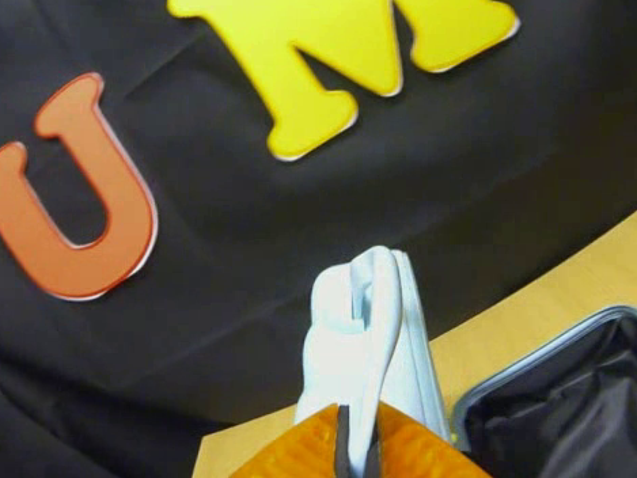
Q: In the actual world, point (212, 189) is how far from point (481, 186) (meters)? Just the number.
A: 0.321
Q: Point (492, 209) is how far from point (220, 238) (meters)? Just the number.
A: 0.336
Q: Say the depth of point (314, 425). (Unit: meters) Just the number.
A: 0.124
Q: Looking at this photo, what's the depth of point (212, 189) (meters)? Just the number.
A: 0.496
